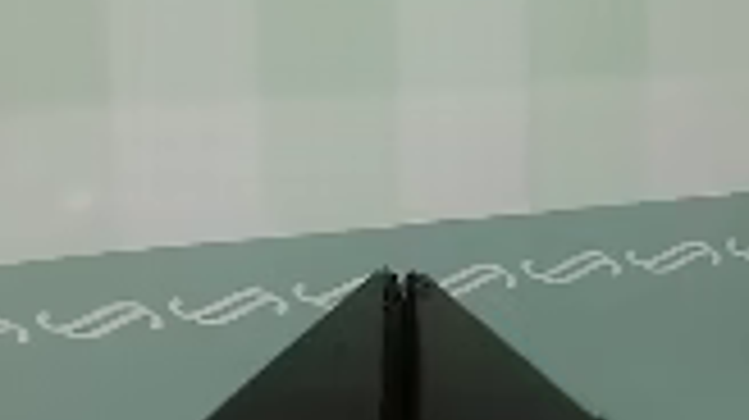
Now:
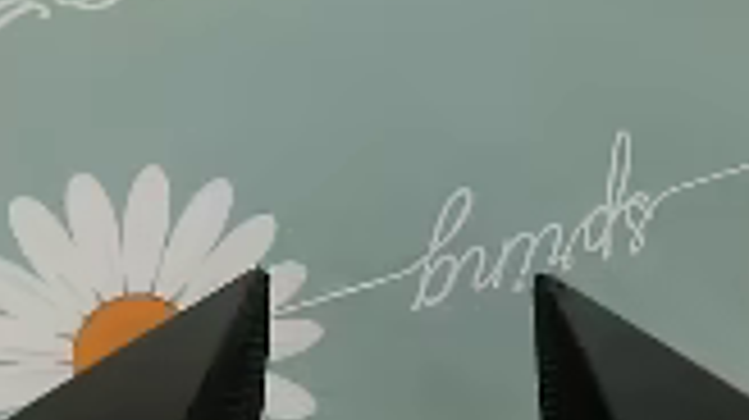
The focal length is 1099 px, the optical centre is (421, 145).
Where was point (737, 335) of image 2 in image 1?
out of view
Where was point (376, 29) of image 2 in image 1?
[610, 358]
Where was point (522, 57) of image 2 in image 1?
[746, 401]
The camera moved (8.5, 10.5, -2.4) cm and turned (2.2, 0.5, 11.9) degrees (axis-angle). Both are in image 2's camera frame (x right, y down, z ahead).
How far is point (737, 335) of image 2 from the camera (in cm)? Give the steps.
Same point in image 1: out of view, so can't triangulate
Depth ≈ 41.6 cm
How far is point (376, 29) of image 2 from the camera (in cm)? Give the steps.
Same point in image 1: (610, 358)
Lens distortion: small
With the camera's turn undone = (610, 358) rotated by (-2.2, -0.5, -11.9) degrees = (646, 358)
Parallax in y = 358 − 29 = 329 px
Pixels from centre = 358 − 145 = 213 px
Depth = (focal length × move down − pixels from centre × move ahead) ÷ parallax = (1099 × 10.5 − 213 × (-2.4)) ÷ 329 = (11539.5 − (-511.2)) ÷ 329 = 12050.7 ÷ 329 = 36.6 cm
